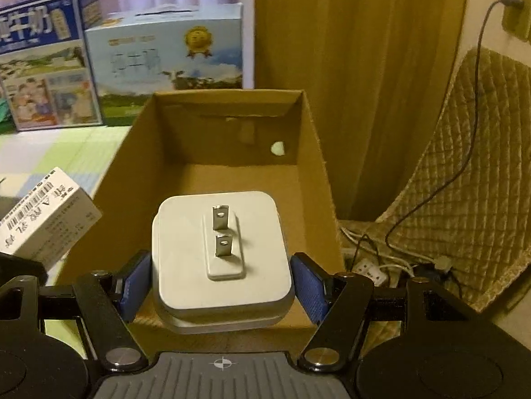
To grasp the white plug adapter at 221,273, what opening width is needed (cm)? Leave out the unit.
Answer:
5.0
Between the cardboard box at 166,48 and the white plug adapter at 221,273, how far is it (cm)? Leave out the unit.
Answer:
50.3
Which is nearer to us in this shot, the cardboard box at 166,48 or the white plug adapter at 221,273?
Answer:
white plug adapter
